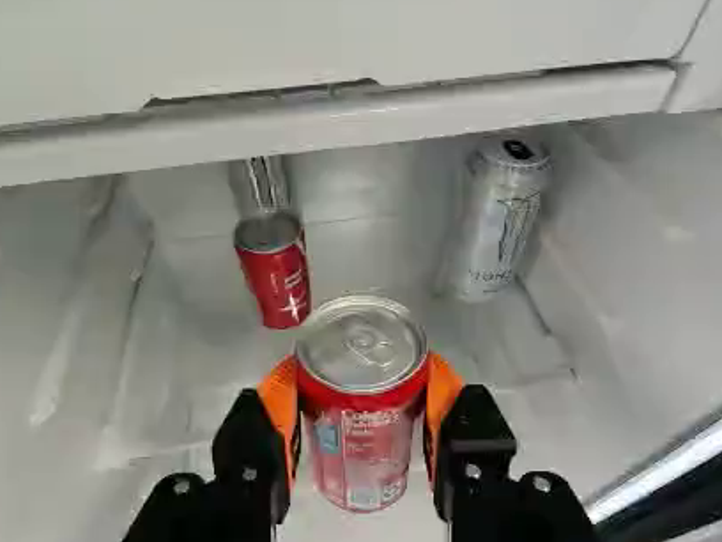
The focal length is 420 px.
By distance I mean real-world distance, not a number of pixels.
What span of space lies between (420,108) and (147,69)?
9.7cm

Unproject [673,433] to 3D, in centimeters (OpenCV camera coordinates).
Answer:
(20.2, 10.5, 26.3)

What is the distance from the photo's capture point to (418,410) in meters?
0.18

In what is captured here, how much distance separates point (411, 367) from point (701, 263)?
18.2 centimetres

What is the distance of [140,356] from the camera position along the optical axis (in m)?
0.40

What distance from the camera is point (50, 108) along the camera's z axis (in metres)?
0.14

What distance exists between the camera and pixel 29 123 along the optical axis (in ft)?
0.49

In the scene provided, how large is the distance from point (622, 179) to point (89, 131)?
29.6 centimetres

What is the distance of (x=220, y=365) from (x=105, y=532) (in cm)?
26.2

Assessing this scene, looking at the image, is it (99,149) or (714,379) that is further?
(714,379)

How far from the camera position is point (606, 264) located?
1.003 feet

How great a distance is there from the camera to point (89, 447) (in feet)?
0.98

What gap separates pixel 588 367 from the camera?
337mm

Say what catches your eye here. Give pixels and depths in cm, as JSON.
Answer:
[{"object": "pale can", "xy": [498, 220], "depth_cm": 33.9}, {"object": "silver can", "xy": [259, 183], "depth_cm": 38.6}, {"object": "red can", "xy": [361, 422], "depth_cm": 16.9}]

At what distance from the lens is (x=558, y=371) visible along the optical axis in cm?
36.3

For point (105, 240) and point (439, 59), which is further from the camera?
point (105, 240)

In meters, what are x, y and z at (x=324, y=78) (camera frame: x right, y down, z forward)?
(-0.013, -0.067, 0.152)

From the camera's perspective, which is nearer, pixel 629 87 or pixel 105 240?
pixel 629 87
